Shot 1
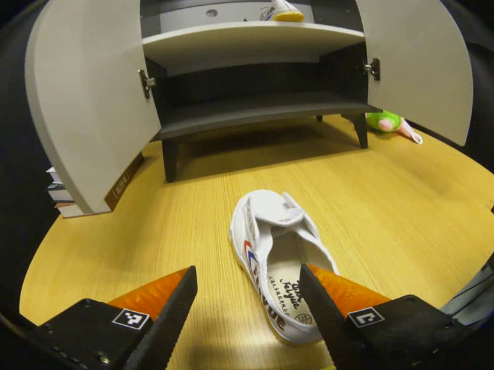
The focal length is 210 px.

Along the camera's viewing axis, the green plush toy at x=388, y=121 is 41.4 centimeters out.
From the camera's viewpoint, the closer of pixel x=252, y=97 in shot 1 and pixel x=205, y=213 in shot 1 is pixel x=205, y=213 in shot 1.
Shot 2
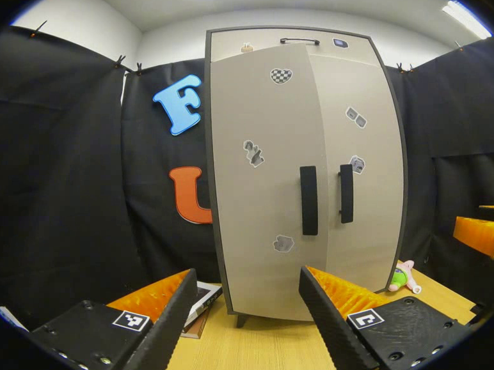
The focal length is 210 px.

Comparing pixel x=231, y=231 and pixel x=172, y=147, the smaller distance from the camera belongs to pixel x=231, y=231.
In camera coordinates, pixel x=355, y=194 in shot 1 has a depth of 29.0 centimeters.
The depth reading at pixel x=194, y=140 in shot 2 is 96.9 centimeters.
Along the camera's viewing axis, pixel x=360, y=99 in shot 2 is 38.9 centimeters out.
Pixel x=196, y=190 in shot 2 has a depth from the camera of 98.4 centimeters.
